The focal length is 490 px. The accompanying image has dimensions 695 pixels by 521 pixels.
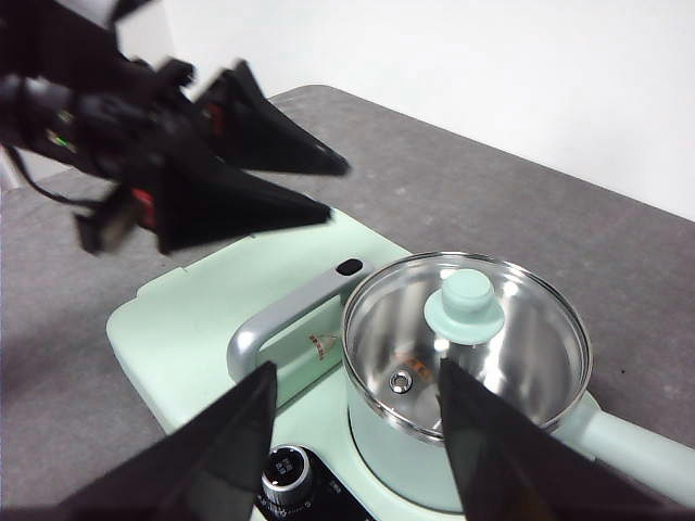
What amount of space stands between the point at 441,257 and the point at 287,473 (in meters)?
0.187

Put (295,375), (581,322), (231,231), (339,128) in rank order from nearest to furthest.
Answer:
1. (231,231)
2. (581,322)
3. (295,375)
4. (339,128)

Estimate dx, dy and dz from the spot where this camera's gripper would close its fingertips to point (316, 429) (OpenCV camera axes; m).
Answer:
(-0.031, 0.098, 0.243)

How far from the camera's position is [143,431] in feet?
1.405

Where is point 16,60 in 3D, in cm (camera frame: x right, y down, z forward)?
(-16.2, -9.5, 23.3)

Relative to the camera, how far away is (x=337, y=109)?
3.097 ft

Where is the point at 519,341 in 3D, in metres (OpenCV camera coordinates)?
(0.117, 0.059, 0.352)

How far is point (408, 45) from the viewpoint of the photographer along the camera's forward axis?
81.5 cm

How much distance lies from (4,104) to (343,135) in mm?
651

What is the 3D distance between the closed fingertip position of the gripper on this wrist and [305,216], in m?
0.140

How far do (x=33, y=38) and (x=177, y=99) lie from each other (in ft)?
0.222

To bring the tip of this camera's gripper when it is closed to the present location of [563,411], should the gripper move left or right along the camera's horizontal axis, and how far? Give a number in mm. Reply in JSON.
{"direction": "right", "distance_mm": 113}

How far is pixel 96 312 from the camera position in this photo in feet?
1.785

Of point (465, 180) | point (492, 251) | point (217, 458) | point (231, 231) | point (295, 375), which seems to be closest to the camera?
point (217, 458)

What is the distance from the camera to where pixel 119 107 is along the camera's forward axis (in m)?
0.240

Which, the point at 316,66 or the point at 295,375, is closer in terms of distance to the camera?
the point at 295,375

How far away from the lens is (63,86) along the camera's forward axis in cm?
23.8

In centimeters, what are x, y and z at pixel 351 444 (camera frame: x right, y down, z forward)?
(-0.4, 13.5, 35.6)

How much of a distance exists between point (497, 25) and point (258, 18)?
527mm

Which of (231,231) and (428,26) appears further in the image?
(428,26)

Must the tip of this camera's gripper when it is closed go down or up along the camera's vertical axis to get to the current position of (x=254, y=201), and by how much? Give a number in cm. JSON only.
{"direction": "up", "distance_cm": 5.8}

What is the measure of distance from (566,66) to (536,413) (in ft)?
1.709

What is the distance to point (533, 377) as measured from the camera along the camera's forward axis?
1.109 feet

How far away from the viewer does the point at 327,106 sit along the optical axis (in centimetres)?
95.5

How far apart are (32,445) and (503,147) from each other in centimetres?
72.0

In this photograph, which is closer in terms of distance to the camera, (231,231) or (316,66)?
(231,231)

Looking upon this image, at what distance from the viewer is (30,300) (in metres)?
0.562
